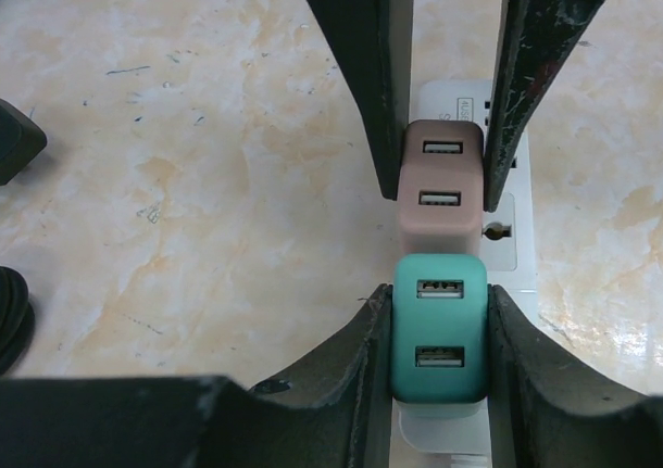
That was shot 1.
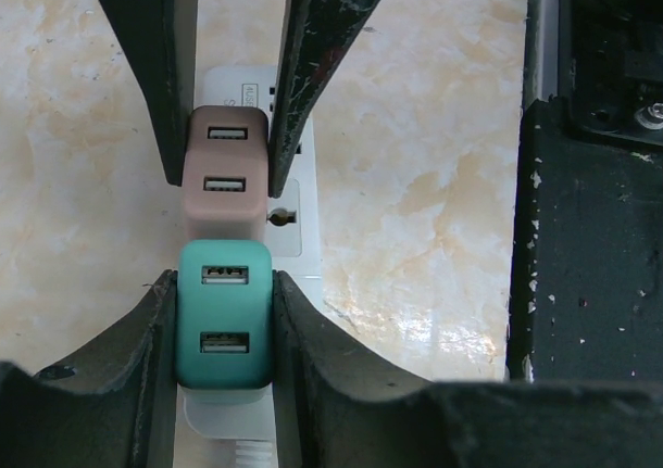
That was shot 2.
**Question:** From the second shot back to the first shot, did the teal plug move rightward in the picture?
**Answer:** Yes.

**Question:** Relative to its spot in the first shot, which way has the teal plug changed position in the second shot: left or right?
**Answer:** Left.

